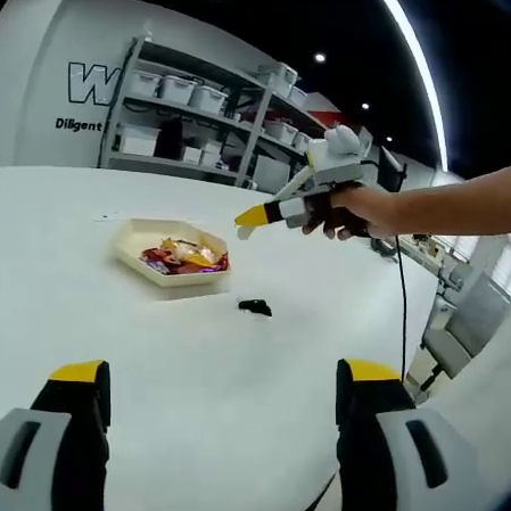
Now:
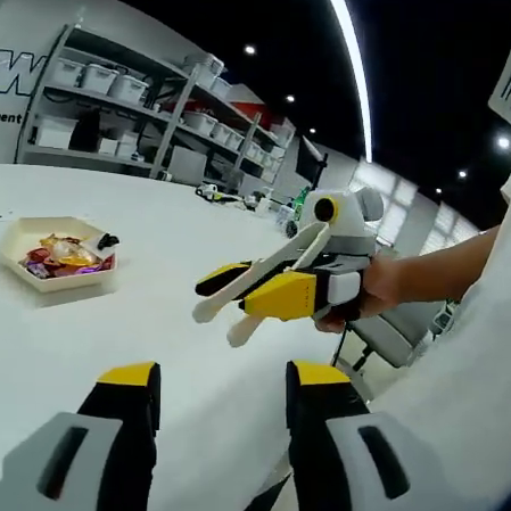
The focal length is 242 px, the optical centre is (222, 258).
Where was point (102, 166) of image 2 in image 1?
[188, 174]
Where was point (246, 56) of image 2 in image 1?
[316, 63]
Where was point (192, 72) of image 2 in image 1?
[269, 82]
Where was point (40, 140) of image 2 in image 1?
[124, 147]
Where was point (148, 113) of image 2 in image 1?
[229, 122]
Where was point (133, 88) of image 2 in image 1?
[213, 98]
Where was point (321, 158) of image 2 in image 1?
[401, 169]
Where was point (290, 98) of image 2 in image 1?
[366, 105]
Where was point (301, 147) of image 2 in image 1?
[381, 158]
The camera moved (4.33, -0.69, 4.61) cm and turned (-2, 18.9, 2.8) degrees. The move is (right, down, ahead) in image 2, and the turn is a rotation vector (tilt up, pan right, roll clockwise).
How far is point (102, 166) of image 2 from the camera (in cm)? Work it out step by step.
In image 1: (188, 174)
Lens distortion: too large to triangulate
Depth by eye ≈ 242.3 cm
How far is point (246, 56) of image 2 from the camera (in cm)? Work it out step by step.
In image 1: (316, 63)
Lens distortion: too large to triangulate
Depth by eye ≈ 289.7 cm
